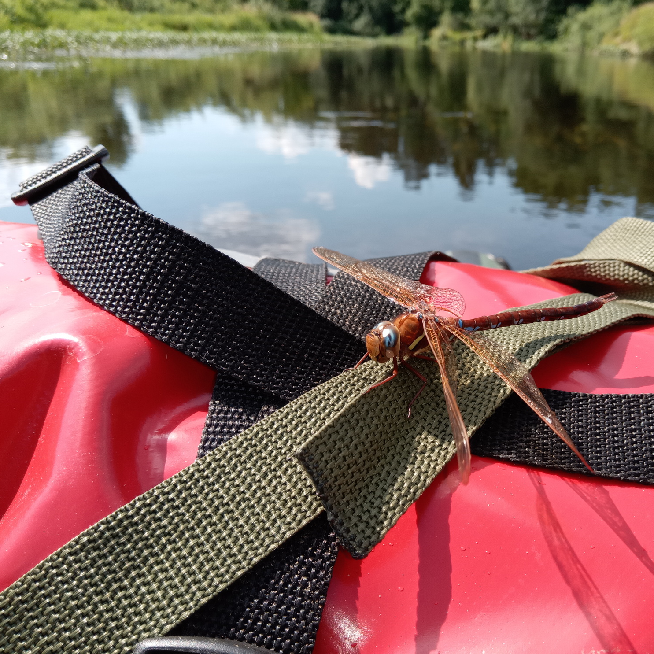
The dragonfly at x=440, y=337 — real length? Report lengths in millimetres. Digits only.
110
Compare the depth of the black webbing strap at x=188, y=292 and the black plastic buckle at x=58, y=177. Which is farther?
black plastic buckle
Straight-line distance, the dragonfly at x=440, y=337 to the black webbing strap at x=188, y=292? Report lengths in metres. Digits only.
0.077
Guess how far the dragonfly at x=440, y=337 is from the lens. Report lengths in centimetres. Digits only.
20.5
